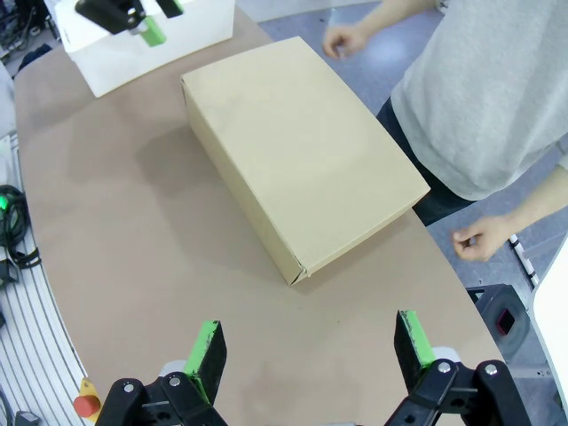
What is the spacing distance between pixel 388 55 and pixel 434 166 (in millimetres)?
1881

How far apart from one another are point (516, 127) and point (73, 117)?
0.825m

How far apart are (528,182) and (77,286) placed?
7.670 feet

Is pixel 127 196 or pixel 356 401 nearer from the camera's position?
pixel 356 401

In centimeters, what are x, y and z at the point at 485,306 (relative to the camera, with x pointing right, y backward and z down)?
(73.8, -97.9, 30.8)

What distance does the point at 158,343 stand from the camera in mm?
419

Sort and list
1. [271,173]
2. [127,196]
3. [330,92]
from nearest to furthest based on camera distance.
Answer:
1. [271,173]
2. [330,92]
3. [127,196]

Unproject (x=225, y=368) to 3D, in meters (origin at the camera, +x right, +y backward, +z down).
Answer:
(-0.081, -0.418, 0.208)

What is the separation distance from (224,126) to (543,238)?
208.9 cm

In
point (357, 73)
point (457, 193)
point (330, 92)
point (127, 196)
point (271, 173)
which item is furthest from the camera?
point (357, 73)

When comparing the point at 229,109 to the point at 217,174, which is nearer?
the point at 229,109

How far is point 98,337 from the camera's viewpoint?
40.9 cm

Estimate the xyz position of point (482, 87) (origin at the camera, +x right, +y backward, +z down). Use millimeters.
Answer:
(330, -427, -223)

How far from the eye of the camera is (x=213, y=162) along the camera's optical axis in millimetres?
522

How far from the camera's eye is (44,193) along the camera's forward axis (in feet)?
1.549

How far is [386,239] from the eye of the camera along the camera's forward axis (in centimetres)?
50.8

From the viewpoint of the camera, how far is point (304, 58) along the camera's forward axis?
46.8 cm

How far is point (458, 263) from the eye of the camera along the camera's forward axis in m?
1.432

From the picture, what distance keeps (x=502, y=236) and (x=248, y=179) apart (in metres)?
0.457

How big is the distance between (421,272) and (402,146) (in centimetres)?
32.5

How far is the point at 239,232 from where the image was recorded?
48.8 centimetres

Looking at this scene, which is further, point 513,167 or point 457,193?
point 457,193

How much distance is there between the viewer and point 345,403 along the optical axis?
1.363ft
